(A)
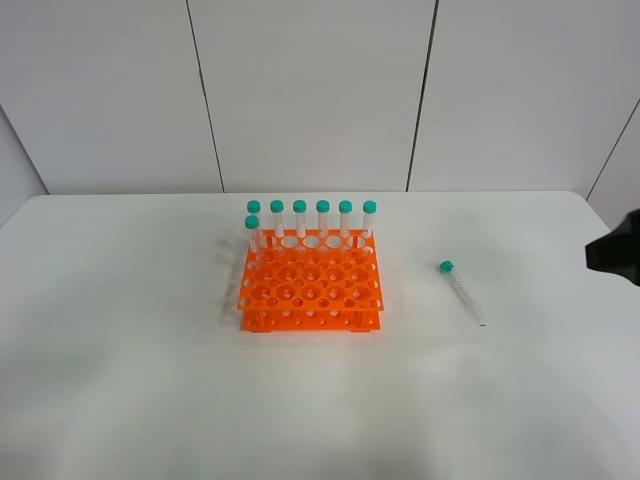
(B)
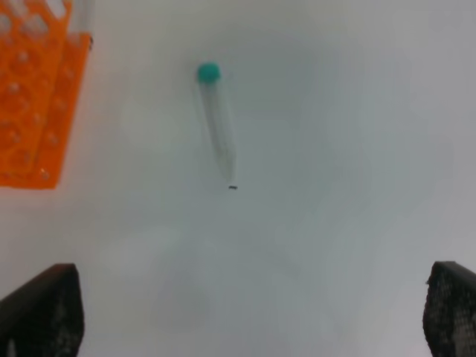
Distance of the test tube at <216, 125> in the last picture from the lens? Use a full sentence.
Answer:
Seen from the camera, the test tube at <216, 125> in the last picture lies at a depth of 17 inches.
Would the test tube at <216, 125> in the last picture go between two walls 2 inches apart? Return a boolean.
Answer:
True
